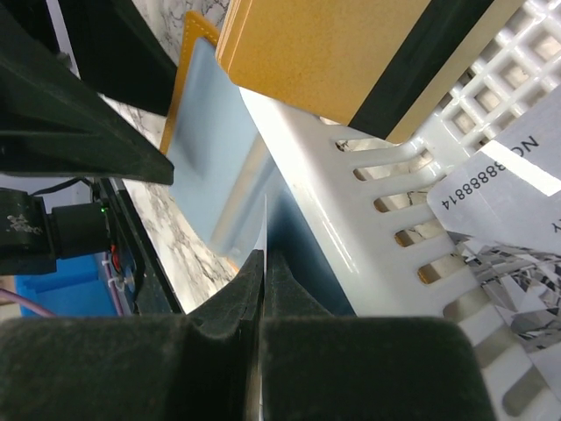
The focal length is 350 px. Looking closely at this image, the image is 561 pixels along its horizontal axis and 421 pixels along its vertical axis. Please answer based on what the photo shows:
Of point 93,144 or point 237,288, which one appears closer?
point 237,288

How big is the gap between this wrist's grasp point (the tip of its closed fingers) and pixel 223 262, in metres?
0.073

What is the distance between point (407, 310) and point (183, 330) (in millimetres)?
50

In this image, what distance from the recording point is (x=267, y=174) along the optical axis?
14.4 cm

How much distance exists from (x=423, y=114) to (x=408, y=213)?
0.094ft

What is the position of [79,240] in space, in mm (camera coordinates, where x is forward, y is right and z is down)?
(391, -233, 33)

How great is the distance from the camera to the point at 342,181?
0.083m

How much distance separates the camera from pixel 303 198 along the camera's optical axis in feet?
0.267

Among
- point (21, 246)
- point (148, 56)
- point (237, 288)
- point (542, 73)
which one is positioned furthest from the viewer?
point (21, 246)

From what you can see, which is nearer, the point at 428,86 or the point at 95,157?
the point at 428,86

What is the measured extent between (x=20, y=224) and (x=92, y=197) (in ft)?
0.413

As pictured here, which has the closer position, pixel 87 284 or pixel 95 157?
pixel 95 157

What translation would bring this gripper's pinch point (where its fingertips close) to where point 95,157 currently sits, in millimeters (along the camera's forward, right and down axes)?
(6, -79, -45)

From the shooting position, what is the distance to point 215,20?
18.0 centimetres

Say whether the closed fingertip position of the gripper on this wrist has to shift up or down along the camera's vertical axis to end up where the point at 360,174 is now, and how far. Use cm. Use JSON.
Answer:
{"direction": "up", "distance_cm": 3.0}

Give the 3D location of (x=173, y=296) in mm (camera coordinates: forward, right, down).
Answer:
(324, -103, 80)

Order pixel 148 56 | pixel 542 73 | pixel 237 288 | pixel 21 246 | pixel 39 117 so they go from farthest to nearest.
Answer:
pixel 21 246 → pixel 148 56 → pixel 39 117 → pixel 237 288 → pixel 542 73

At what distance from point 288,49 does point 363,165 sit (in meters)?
0.034

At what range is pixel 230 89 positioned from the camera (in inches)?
5.58

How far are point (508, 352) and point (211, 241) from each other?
0.145 m

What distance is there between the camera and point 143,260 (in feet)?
1.198

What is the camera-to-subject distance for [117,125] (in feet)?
0.474

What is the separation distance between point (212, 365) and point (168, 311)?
0.999 feet

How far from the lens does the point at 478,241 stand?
0.080 meters

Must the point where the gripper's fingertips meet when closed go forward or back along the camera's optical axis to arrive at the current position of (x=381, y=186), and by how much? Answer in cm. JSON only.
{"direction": "back", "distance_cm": 6.1}

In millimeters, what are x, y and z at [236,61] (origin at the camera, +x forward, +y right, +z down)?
(80, -11, -35)

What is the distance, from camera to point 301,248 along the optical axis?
0.135 meters
